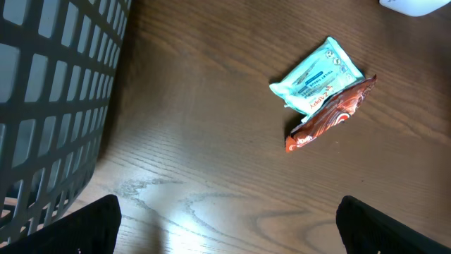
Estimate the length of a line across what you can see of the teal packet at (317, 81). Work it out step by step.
Real span ≈ 12.5 cm
Edge pixels: (288, 106), (348, 56)
Apparent span = sqrt((348 - 288)^2 + (106 - 56)^2) = 78 px
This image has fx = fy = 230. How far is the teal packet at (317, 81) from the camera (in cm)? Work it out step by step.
Distance = focal length * real span / apparent span = 230 * 12.5 / 78 = 36.9 cm
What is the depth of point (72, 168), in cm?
22.4
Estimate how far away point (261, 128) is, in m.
0.364
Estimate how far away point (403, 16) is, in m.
0.381
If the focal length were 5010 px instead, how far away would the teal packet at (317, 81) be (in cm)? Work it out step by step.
Distance = focal length * real span / apparent span = 5010 * 12.5 / 78 = 802.9 cm
